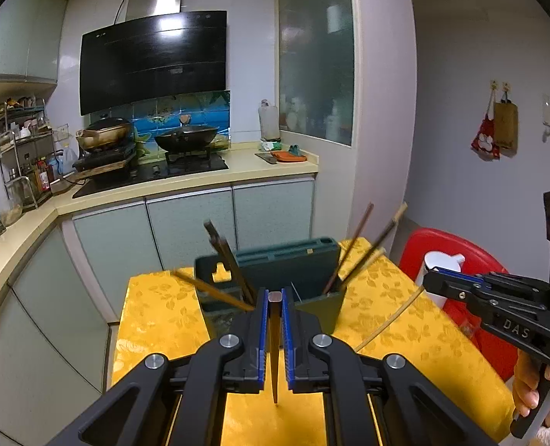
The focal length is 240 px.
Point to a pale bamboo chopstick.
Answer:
[391, 320]

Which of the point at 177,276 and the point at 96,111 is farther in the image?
the point at 96,111

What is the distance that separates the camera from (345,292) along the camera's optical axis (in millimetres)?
334

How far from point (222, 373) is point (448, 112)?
2.276 m

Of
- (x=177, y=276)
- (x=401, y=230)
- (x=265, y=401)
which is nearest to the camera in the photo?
(x=177, y=276)

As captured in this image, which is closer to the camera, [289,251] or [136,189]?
[289,251]

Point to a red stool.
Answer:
(476,259)

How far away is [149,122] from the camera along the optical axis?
1.178 meters

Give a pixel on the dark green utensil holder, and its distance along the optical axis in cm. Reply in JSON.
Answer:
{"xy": [287, 266], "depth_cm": 32.9}

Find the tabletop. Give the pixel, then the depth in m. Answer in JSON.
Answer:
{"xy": [156, 321], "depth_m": 0.397}

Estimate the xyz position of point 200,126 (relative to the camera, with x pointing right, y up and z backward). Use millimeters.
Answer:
(-350, 462, -1027)

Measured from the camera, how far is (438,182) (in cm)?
175.5

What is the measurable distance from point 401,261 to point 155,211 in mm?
1019

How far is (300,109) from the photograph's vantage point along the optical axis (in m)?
1.142

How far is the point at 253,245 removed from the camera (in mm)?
1127

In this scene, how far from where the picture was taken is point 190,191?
910 millimetres

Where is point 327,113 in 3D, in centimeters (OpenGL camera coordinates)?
(22.2, 47.1, -92.4)

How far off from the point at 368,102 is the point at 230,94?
35.35 inches

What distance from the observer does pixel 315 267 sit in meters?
0.346

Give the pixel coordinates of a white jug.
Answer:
(444, 264)

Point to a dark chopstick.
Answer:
(275, 351)

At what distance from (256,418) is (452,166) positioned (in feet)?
7.157

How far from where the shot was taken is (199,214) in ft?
3.159
